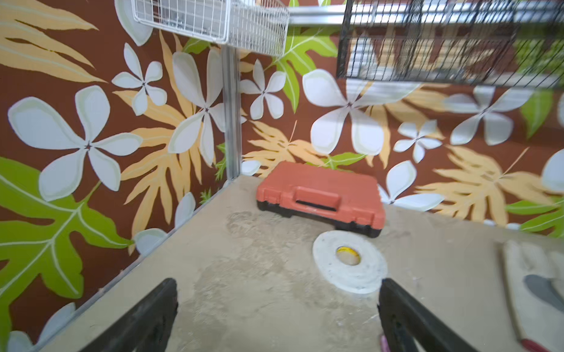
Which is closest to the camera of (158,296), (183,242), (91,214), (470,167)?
(158,296)

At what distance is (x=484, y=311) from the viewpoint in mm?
291

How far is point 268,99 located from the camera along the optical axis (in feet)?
1.839

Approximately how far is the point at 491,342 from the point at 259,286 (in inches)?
11.69

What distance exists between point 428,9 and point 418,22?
2.5 centimetres

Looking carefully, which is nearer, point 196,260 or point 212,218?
point 196,260

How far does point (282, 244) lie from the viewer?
0.380 m

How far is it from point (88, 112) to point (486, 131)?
0.717 m

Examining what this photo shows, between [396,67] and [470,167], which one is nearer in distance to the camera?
[396,67]

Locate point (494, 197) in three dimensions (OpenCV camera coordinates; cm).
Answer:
(49.6, 4.7, 48.8)

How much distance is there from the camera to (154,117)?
1.183 feet

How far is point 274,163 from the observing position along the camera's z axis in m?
0.628

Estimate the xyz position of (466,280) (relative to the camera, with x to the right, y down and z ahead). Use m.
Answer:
(0.295, 0.157, 0.334)

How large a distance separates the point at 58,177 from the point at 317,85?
0.499m

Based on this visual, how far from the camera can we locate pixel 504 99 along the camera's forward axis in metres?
0.420

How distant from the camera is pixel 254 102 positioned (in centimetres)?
57.6

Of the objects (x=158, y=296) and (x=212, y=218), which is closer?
(x=158, y=296)

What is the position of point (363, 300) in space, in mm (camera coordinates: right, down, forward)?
(115, 166, 293)

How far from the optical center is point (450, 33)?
1.334 ft

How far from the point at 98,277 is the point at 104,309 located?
0.255 ft

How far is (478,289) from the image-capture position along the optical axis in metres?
0.322

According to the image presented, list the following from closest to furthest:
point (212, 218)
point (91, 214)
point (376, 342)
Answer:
point (376, 342) < point (91, 214) < point (212, 218)

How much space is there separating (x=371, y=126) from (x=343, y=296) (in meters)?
0.376
